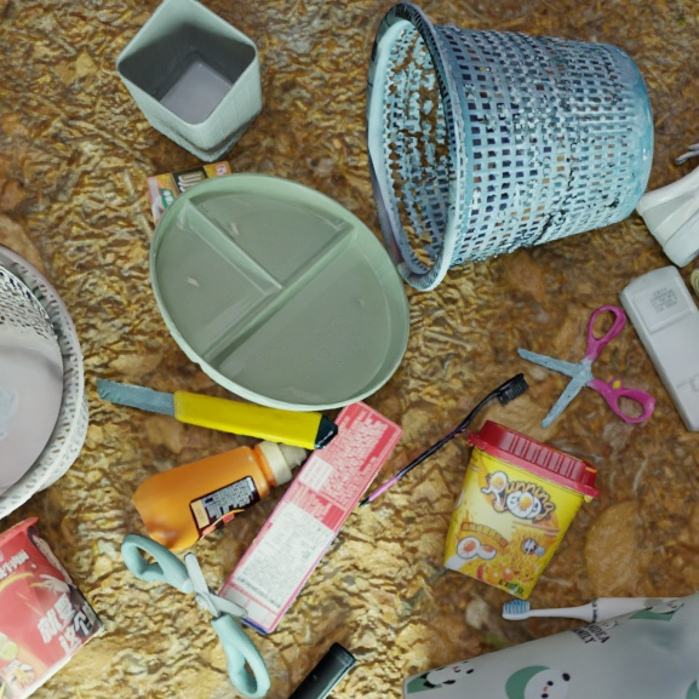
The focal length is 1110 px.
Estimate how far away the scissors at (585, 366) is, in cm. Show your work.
Edge pixels: (598, 307), (638, 424)
Physical size parallel to the image plane ≈ 11.1 cm
Size in the image = √((638 − 598)² + (424 − 307)²) = 124 px
Depth = focal length × physical size ÷ size in the image = 1110 × 11.1 ÷ 124 = 99.4 cm
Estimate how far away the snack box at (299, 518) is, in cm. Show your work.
Edge pixels: (382, 415), (244, 622)
Physical size parallel to the image plane ≈ 21.2 cm
Size in the image = √((382 − 244)² + (622 − 415)²) = 249 px
Depth = focal length × physical size ÷ size in the image = 1110 × 21.2 ÷ 249 = 94.5 cm
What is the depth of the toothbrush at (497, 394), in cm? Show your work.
Edge pixels: (361, 500), (526, 381)
Physical size parallel to the image plane ≈ 18.1 cm
Size in the image = √((526 − 361)² + (500 − 381)²) = 203 px
Depth = focal length × physical size ÷ size in the image = 1110 × 18.1 ÷ 203 = 99.0 cm
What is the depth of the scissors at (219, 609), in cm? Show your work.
Edge pixels: (132, 533), (269, 687)
Physical size parallel to the image plane ≈ 17.0 cm
Size in the image = √((269 − 132)² + (687 − 533)²) = 206 px
Depth = focal length × physical size ÷ size in the image = 1110 × 17.0 ÷ 206 = 91.6 cm
